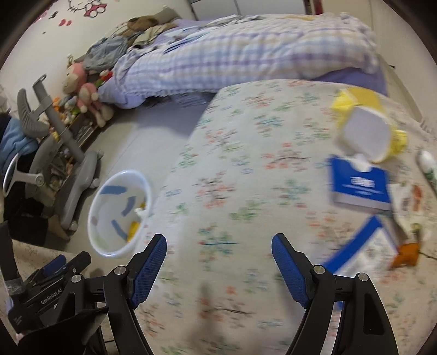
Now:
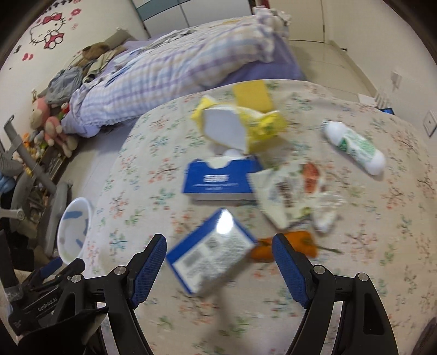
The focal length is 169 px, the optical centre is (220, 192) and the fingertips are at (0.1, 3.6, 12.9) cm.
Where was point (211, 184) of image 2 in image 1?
[359, 187]
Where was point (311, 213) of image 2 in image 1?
[420, 229]
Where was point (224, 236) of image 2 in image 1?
[379, 244]
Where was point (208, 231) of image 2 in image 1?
[365, 239]
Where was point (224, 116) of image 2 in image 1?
[373, 120]
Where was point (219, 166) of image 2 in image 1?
[362, 170]
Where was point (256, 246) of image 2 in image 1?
[396, 255]
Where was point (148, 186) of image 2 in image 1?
[267, 173]
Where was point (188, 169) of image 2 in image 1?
[331, 164]
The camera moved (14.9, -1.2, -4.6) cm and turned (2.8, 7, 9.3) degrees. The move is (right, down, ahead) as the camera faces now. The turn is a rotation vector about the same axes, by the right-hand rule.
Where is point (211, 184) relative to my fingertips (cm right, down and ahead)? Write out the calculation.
Same point in image 1: (359, 187)
Lens distortion: too large to triangulate
Depth ≈ 20.7 cm
Right of the camera = (x − centre x) × depth ÷ focal length = (211 − 220) × 20.7 ÷ 169 = -1.1 cm
Down from the camera = (y − centre y) × depth ÷ focal length = (184 − 192) × 20.7 ÷ 169 = -1.0 cm
From the fingertips = (right, down, depth) − fingertips = (-1.1, -1.0, 20.7) − (0.1, 3.6, 12.9) = (-1.2, -4.6, 7.8) cm
Between the fingers? no
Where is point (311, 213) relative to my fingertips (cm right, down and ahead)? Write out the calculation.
Same point in image 1: (420, 229)
Lens distortion: too large to triangulate
Depth ≈ 17.8 cm
Right of the camera ≈ 10.8 cm
Down from the camera ≈ 2.5 cm
From the fingertips = (right, down, depth) − fingertips = (10.8, 2.5, 17.8) − (0.1, 3.6, 12.9) = (10.7, -1.1, 4.9) cm
Between the fingers? no
